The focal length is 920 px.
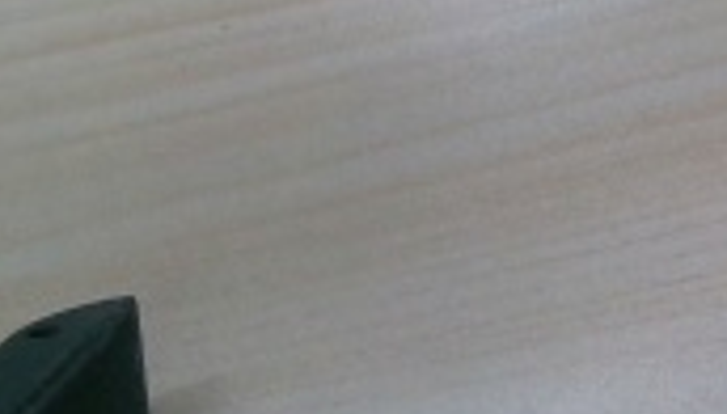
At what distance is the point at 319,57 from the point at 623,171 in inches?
1.85

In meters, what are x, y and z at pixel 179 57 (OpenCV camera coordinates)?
(-0.027, -0.022, 0.139)

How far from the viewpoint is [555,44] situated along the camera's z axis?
137mm

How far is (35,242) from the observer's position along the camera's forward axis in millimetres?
122

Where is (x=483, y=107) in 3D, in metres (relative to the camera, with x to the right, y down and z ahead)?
(0.017, -0.014, 0.131)

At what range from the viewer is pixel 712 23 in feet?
0.453

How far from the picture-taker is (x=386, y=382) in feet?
0.354

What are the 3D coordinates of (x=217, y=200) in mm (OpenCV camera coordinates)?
(-19, -1, 124)

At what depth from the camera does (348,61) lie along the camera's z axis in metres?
0.137

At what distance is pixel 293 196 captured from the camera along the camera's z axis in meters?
0.124

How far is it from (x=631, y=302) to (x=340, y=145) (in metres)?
0.045

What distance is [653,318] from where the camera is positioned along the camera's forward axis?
111mm

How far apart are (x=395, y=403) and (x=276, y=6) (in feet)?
0.220

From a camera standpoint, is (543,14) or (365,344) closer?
(365,344)

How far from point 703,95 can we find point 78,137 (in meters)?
0.088

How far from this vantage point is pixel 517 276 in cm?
11.5

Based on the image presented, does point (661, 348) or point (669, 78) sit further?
point (669, 78)

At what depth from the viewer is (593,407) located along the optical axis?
0.105 m

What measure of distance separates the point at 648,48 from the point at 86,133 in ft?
0.268

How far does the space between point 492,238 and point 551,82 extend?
0.093ft
